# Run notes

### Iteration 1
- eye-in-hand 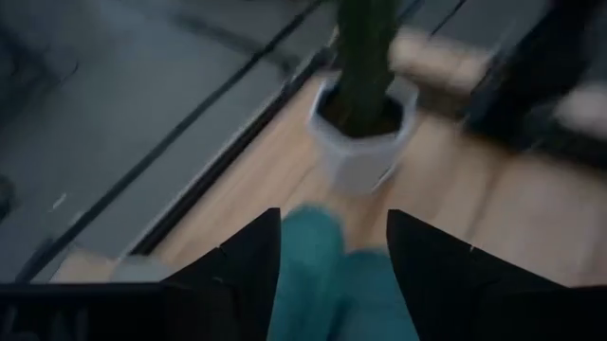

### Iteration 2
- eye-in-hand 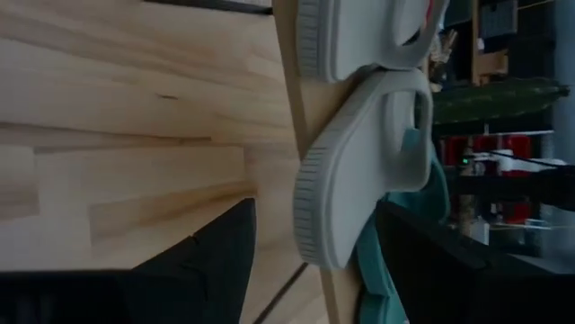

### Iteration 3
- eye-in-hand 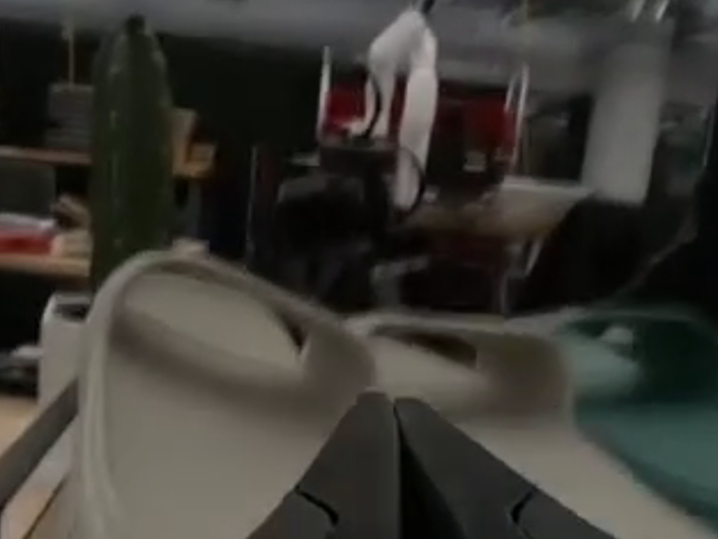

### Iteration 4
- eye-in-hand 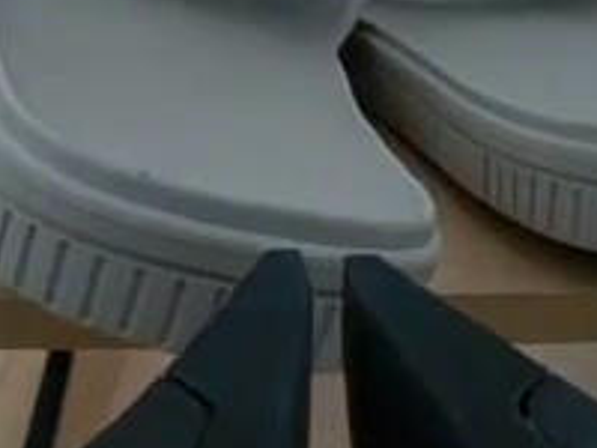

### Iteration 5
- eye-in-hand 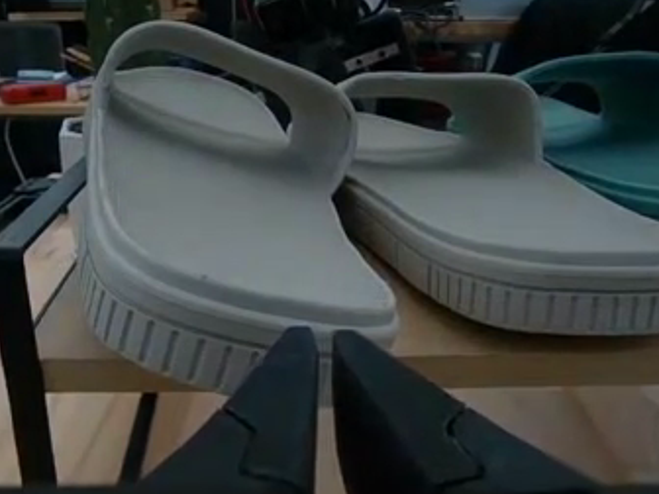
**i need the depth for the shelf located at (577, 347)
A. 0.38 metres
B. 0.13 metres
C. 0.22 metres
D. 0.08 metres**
C

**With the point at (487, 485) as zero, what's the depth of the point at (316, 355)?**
0.03 metres

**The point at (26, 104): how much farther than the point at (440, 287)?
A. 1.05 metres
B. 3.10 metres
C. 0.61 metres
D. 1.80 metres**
D

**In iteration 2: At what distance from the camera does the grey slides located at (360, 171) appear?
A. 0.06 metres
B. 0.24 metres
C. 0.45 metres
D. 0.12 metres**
B

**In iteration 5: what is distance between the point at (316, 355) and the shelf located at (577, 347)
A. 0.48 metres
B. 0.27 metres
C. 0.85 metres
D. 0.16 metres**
D

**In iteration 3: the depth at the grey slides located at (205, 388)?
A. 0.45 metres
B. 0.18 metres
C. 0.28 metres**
C

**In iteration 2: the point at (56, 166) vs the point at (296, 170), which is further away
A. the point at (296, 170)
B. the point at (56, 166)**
A

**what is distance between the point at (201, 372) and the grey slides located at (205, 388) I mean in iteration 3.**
0.01 metres

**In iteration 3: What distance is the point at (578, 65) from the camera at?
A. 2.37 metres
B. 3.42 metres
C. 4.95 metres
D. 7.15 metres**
C

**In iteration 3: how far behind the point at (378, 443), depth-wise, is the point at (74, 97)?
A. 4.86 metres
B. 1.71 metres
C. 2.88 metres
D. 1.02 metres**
A

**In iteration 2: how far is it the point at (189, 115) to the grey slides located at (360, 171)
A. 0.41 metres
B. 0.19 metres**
B

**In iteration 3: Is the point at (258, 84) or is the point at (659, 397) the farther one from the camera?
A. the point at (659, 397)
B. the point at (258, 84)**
B

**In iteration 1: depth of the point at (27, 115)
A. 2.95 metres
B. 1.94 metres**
B

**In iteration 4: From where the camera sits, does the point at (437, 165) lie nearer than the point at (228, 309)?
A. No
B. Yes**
A

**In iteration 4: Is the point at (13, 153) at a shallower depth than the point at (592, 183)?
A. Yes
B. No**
A

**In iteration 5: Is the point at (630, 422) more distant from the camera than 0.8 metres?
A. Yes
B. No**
B

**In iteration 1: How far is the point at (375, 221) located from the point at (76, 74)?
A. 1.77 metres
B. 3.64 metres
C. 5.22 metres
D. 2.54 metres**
D

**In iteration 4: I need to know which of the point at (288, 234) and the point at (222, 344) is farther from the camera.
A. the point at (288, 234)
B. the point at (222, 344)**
A

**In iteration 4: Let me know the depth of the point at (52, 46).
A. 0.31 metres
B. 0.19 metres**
B

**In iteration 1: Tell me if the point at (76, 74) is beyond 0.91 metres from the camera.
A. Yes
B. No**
A

